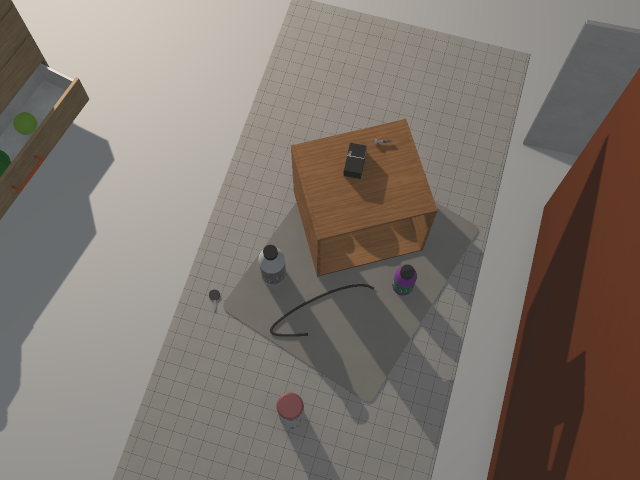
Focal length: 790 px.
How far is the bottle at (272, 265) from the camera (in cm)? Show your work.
Physical size ≈ 5.0 cm
Edge pixels: (260, 267), (284, 264)
Apparent size = √((284 - 260)² + (267 - 264)²) = 24 px
Depth = focal length · physical size / apparent size = 790 · 5.0 / 24 = 164.6 cm
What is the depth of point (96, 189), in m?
2.740
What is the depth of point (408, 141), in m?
1.619
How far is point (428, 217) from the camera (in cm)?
162.4
